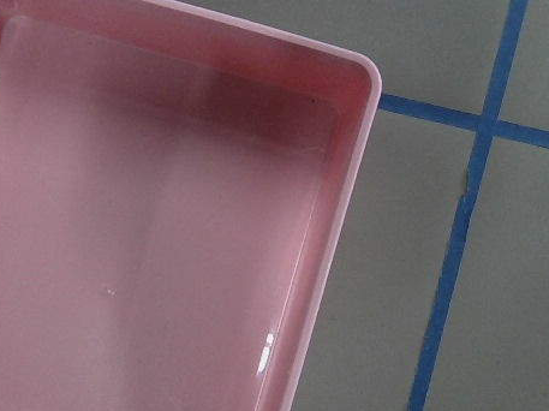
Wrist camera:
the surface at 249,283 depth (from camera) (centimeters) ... 35.5
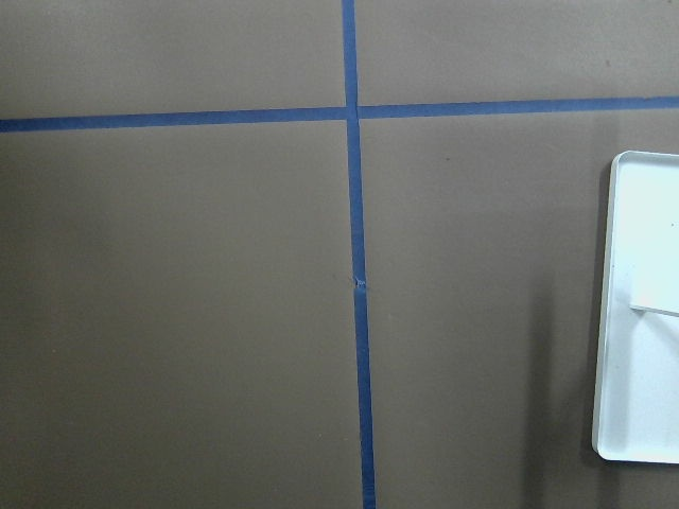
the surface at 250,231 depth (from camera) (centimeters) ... 38.2
